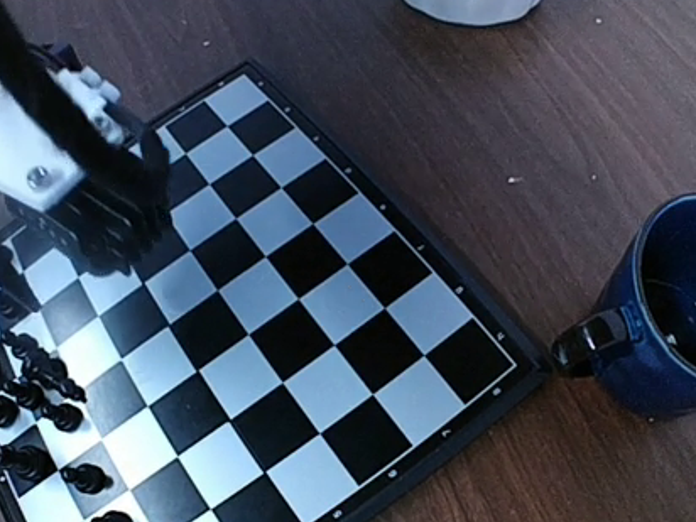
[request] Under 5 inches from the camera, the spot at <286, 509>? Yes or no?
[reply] No
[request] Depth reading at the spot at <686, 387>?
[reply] 8.1 inches
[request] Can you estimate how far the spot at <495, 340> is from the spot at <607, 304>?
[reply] 2.3 inches
